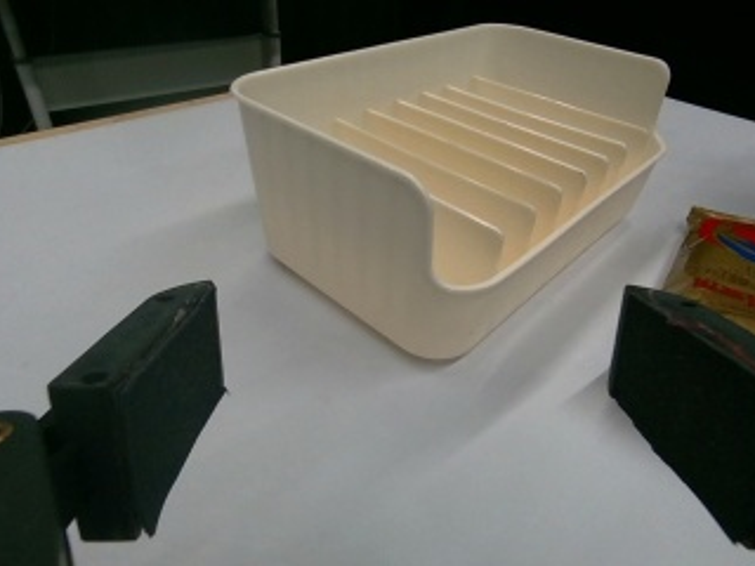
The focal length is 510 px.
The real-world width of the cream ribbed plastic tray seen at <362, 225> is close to 240 mm.
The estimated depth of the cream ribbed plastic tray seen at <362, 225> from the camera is 205 mm.
